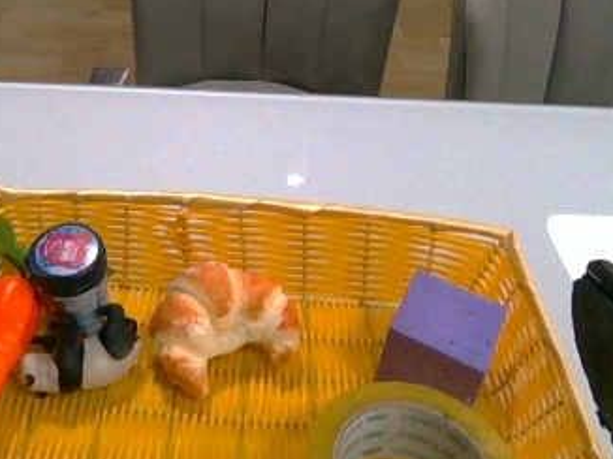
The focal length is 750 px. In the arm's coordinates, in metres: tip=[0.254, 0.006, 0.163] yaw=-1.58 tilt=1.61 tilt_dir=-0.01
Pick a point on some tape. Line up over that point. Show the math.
Tape: at (392, 422)
Spot straight below the gripper: below the picture
Gap right in the picture: about 0.109 m
Gap up in the picture: about 0.212 m
Picture right, in the arm's axes = (cos(yaw), sin(yaw)) = (cos(-1.58), sin(-1.58)) = (-0.009, -1.000)
Picture up, in the arm's axes = (-sin(yaw), cos(yaw)) = (1.000, -0.009)
Move = gap right * picture right + gap up * picture up = 0.109 * (-0.009, -1.000) + 0.212 * (1.000, -0.009) = (0.211, -0.111) m
Target = tip + move = (0.254, 0.006) + (0.211, -0.111) = (0.465, -0.105) m
Length of the move = sqrt(0.211^2 + (-0.111)^2) = 0.238 m
Lined up to begin with (within 0.02 m)? 0.238 >= 0.02, so no
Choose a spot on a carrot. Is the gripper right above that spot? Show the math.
Carrot: at (2, 328)
Spot straight below the gripper: below the picture
Gap right in the picture: about -0.116 m
Gap up in the picture: about 0.260 m
Picture right, in the arm's axes = (cos(yaw), sin(yaw)) = (cos(-1.58), sin(-1.58)) = (-0.009, -1.000)
Picture up, in the arm's axes = (-sin(yaw), cos(yaw)) = (1.000, -0.009)
Move = gap right * picture right + gap up * picture up = -0.116 * (-0.009, -1.000) + 0.260 * (1.000, -0.009) = (0.261, 0.114) m
Target = tip + move = (0.254, 0.006) + (0.261, 0.114) = (0.515, 0.120) m
Length of the move = sqrt(0.261^2 + 0.114^2) = 0.285 m
Lined up (within 0.02 m)? 0.285 >= 0.02, so no
